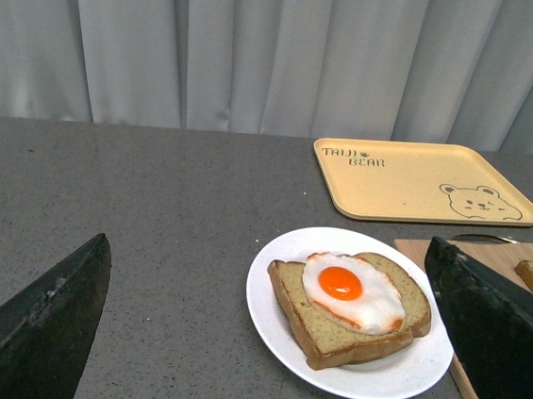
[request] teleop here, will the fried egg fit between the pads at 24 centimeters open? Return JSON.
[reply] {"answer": true}
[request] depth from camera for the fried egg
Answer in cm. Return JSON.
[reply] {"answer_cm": 34.1}
